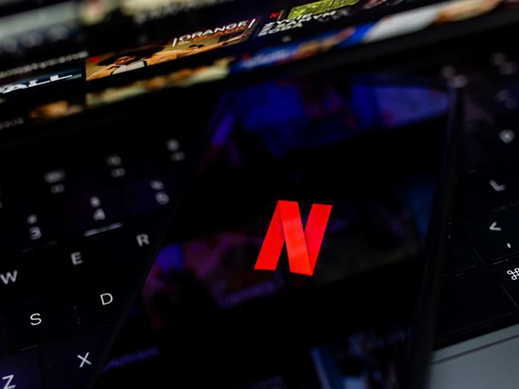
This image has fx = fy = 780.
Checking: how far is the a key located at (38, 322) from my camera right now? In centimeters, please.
17.5
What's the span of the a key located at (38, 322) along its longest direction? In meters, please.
0.016
